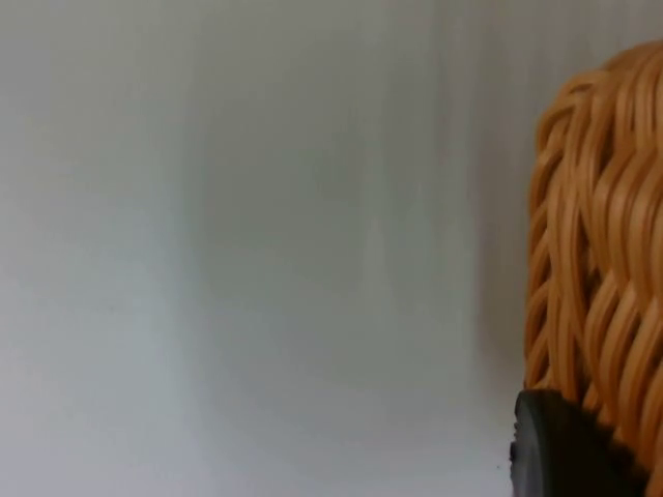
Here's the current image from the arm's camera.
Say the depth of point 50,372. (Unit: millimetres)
162 millimetres
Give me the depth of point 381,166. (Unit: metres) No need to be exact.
0.18 metres
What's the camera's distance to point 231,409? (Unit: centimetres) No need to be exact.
19 centimetres
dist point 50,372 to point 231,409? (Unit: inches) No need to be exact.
2 inches
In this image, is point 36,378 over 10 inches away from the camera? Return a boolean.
False
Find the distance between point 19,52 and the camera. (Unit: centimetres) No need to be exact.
14 centimetres
